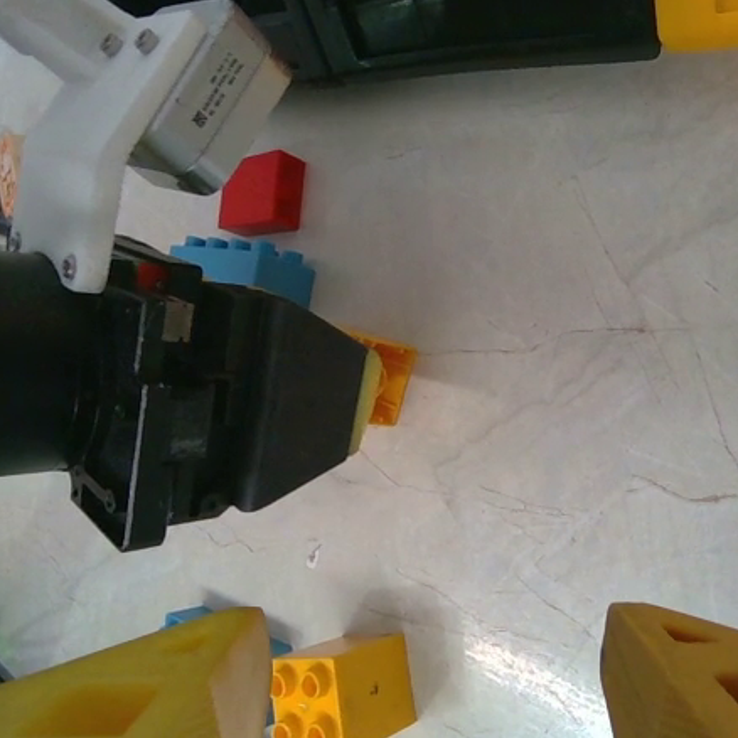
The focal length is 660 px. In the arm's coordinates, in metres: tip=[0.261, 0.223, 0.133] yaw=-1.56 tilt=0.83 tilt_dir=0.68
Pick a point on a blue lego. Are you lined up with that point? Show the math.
Blue lego: at (246, 263)
Spot straight below the gripper: (669, 565)
Gap right in the picture ≈ -0.148 m
Gap up in the picture ≈ 0.116 m
Picture right, in the arm's axes = (cos(yaw), sin(yaw)) = (cos(-1.56), sin(-1.56)) = (0.011, -1.000)
Picture up, in the arm's axes = (-sin(yaw), cos(yaw)) = (1.000, 0.011)
Move = gap right * picture right + gap up * picture up = -0.148 * (0.011, -1.000) + 0.116 * (1.000, 0.011) = (0.114, 0.149) m
Goal = tip + move = (0.261, 0.223) + (0.114, 0.149) = (0.375, 0.372) m
Distance to move = sqrt(0.114^2 + 0.149^2) = 0.188 m
Lined up (within 0.02 m)? 0.188 >= 0.02, so no
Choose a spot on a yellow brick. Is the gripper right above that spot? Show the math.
Yellow brick: at (339, 693)
Spot straight below the gripper: (669, 565)
Gap right in the picture ≈ -0.097 m
Gap up in the picture ≈ -0.042 m
Picture right, in the arm's axes = (cos(yaw), sin(yaw)) = (cos(-1.56), sin(-1.56)) = (0.011, -1.000)
Picture up, in the arm's axes = (-sin(yaw), cos(yaw)) = (1.000, 0.011)
Move = gap right * picture right + gap up * picture up = -0.097 * (0.011, -1.000) + (-0.042) * (1.000, 0.011) = (-0.043, 0.097) m
Goal = tip + move = (0.261, 0.223) + (-0.043, 0.097) = (0.218, 0.320) m
Distance to move = sqrt((-0.043)^2 + 0.097^2) = 0.106 m
Lined up (within 0.02 m)? 0.106 >= 0.02, so no
